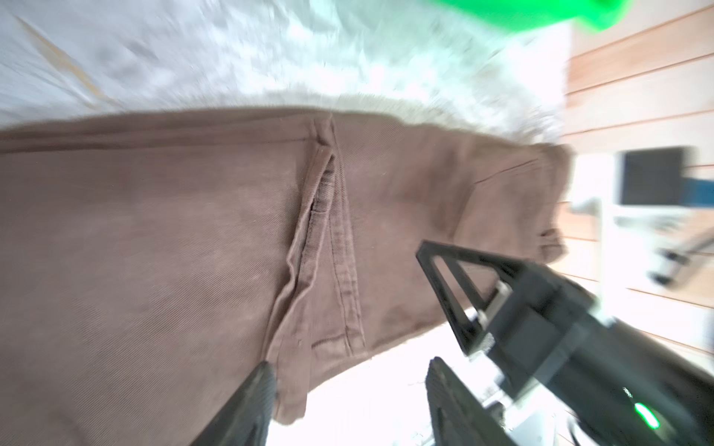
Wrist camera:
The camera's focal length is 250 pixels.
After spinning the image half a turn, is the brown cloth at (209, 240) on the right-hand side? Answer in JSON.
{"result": "yes"}
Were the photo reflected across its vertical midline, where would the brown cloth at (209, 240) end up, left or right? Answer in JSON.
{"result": "right"}
